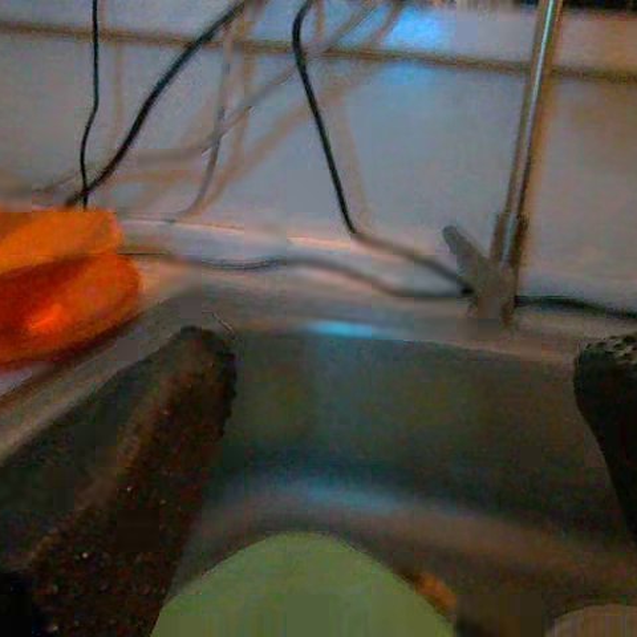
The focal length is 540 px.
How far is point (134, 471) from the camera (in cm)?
6.3
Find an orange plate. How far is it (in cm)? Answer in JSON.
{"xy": [81, 297], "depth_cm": 37.7}
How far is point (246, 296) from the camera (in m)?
0.452
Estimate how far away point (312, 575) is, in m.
0.382
